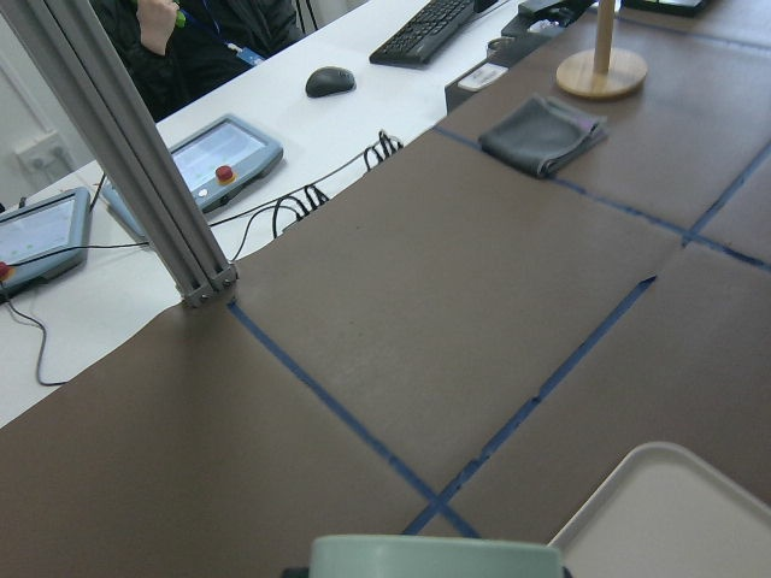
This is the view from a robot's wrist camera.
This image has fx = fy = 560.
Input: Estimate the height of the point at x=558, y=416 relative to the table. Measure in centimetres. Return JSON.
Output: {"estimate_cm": 0}
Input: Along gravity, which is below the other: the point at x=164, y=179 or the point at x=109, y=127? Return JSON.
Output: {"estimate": "point at x=164, y=179"}
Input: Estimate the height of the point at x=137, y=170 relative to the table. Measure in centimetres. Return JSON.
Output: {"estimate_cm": 17}
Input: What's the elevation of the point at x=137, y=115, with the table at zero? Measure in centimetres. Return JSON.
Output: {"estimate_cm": 22}
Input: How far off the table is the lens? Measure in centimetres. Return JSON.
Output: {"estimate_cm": 42}
